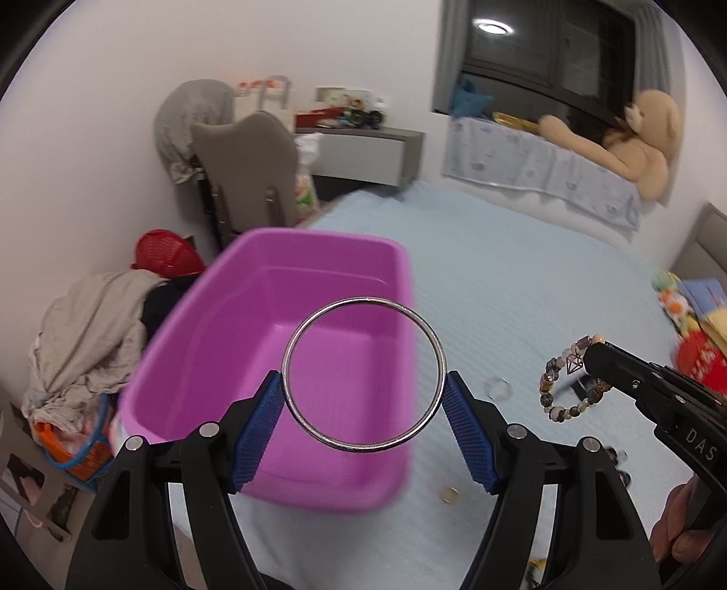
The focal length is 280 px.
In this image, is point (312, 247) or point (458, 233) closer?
point (312, 247)

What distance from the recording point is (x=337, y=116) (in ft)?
3.254

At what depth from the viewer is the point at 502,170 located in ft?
3.663

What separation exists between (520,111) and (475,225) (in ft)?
4.338

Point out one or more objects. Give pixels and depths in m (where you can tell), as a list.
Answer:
- light blue bed [523, 282]: 0.685 m
- bracelet [568, 386]

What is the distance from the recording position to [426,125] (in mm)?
1125

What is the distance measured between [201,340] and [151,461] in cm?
26.8

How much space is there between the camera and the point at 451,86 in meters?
1.089

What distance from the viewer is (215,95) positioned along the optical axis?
2.582ft

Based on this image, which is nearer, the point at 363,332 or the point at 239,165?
the point at 363,332

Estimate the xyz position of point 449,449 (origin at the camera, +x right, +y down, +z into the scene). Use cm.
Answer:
(12.2, 20.8, 34.6)

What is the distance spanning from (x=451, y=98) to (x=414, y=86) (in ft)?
0.902

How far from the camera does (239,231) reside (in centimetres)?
102.1

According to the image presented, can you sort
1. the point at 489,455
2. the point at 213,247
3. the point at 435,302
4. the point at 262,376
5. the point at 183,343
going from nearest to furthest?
the point at 489,455, the point at 183,343, the point at 262,376, the point at 435,302, the point at 213,247

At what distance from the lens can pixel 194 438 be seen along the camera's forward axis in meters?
0.070

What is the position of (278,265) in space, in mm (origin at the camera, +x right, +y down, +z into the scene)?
(-139, -62, 438)

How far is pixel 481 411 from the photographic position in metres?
0.089

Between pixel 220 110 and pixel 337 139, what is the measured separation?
526 mm
